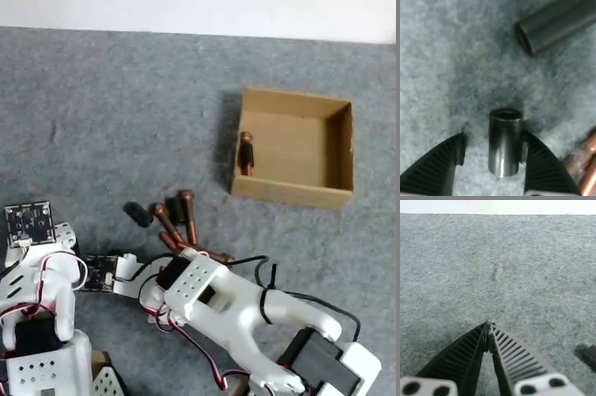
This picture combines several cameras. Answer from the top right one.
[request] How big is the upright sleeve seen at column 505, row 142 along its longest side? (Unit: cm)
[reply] 3.8cm
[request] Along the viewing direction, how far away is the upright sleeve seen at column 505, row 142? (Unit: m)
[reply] 0.107m
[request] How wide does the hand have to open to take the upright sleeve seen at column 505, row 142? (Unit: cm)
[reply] 1.8cm
